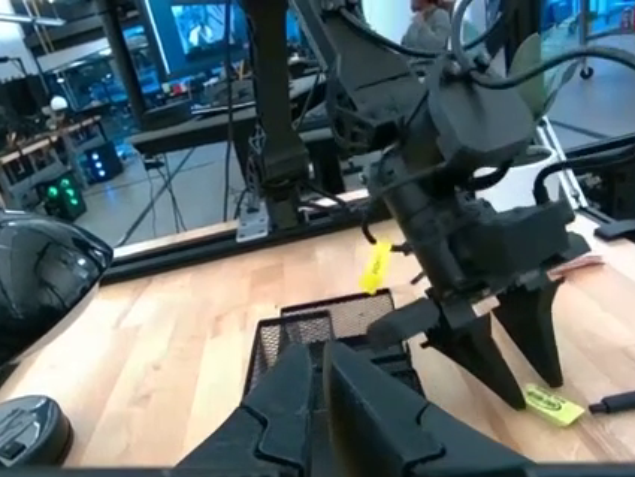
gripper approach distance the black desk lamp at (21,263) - 21.8 cm.
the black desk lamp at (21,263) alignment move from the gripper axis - 18.0 cm left, 5.1 cm down.
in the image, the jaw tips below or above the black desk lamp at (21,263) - Below.
